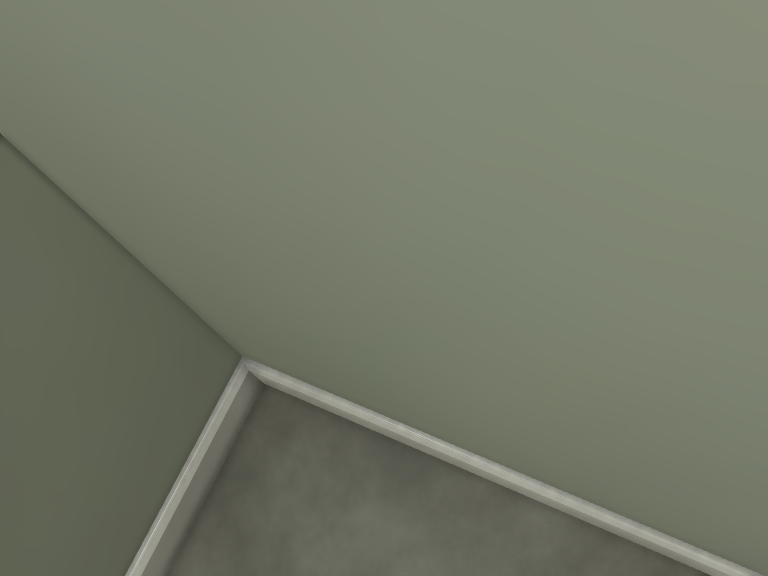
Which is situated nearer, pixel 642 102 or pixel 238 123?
pixel 642 102

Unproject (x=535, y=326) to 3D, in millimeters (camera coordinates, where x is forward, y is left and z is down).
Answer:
(265, -75, 19)

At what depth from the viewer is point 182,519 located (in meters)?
0.762

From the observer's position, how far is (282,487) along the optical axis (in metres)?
0.815

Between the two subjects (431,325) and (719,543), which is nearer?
(431,325)

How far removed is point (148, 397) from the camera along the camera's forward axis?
0.597m

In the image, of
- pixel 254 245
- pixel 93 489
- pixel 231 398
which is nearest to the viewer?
pixel 254 245

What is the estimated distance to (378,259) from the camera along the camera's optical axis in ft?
0.886

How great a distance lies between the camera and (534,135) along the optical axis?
0.149 m

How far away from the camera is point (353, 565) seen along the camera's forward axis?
2.519 feet

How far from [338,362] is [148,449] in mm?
275

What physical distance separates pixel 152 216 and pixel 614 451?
38.1 cm

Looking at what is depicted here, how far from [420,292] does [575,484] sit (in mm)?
447

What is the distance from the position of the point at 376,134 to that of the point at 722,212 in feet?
0.342

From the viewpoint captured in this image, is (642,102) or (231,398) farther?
(231,398)

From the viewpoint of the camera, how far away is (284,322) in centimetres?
48.3

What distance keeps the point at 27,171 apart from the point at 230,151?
0.219 m

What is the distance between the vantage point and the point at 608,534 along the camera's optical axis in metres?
0.764

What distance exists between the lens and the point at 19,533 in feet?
1.565

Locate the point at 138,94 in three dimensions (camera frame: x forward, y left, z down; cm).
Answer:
(21.9, 10.0, -7.9)

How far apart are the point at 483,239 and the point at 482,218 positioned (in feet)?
0.049

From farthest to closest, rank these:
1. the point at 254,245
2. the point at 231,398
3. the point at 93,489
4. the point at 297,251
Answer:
the point at 231,398 → the point at 93,489 → the point at 254,245 → the point at 297,251

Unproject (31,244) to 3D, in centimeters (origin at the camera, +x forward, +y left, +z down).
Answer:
(38.5, 25.3, -3.1)
